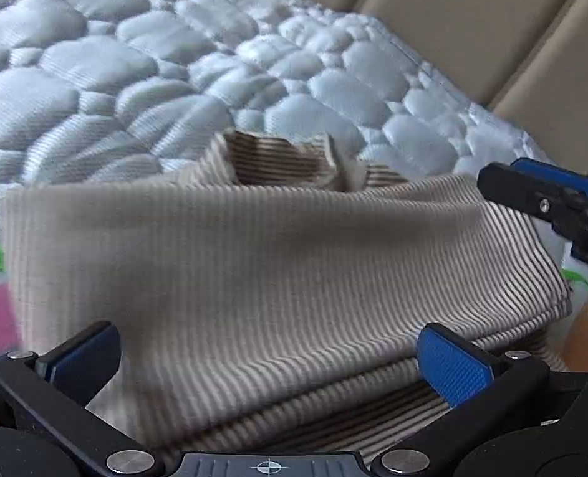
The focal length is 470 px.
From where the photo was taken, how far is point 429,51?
1.584 ft

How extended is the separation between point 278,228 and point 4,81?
7.67 inches

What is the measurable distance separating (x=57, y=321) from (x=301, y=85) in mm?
272

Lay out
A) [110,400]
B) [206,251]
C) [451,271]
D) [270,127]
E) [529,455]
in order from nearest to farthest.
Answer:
[529,455] < [110,400] < [206,251] < [451,271] < [270,127]

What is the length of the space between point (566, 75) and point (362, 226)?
388 mm

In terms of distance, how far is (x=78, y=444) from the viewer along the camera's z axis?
0.209 ft

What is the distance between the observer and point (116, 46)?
0.960ft

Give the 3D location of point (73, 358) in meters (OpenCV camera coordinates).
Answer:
(-0.054, 0.030, 0.104)

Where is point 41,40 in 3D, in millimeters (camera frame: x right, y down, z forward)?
(-173, -136, 267)

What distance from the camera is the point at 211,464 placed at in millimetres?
62

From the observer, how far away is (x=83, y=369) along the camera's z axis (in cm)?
10.9

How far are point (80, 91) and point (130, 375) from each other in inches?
7.19

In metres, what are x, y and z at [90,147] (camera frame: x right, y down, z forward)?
(-0.110, -0.049, 0.234)

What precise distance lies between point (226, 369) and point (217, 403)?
0.052 feet

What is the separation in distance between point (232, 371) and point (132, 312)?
44mm

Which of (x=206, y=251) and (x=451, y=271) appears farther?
(x=451, y=271)

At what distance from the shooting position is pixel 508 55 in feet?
1.480

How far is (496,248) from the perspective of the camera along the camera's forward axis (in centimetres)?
24.5

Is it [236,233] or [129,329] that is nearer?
[129,329]

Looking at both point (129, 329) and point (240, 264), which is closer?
point (129, 329)

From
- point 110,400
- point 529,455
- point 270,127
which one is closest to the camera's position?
point 529,455

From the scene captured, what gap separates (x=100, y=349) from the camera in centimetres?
12.0

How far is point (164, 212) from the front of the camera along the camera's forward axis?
18.3cm
